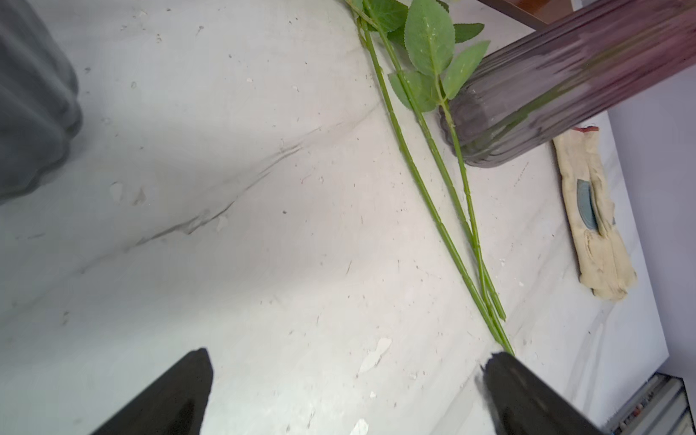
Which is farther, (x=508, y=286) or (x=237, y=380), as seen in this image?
(x=508, y=286)

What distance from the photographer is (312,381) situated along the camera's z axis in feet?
0.645

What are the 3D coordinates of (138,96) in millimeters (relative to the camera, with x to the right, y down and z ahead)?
(-125, -68, 170)

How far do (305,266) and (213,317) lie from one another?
63 mm

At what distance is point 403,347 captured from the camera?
0.235 meters

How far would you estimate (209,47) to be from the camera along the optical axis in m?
0.194

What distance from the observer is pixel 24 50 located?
0.105 metres

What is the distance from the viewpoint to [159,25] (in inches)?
7.12

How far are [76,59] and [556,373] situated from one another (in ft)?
1.622

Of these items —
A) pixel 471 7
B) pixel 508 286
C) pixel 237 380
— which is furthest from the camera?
pixel 471 7

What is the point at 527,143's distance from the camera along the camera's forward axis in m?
0.253

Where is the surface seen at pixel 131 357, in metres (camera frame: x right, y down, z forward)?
(-0.112, 0.068, 0.154)

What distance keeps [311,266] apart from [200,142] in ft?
0.348

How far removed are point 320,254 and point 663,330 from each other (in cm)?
68.6

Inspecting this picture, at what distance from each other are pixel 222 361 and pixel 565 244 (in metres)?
0.432

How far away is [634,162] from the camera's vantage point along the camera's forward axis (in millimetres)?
535

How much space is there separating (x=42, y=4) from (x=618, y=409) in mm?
689

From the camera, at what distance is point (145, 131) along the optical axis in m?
0.170

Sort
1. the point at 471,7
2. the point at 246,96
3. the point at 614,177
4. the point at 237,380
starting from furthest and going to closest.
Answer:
the point at 614,177
the point at 471,7
the point at 246,96
the point at 237,380

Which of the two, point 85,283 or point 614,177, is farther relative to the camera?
point 614,177

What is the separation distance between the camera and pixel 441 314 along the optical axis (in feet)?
0.852

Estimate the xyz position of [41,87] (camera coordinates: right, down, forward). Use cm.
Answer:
(-12.3, -4.9, 11.5)
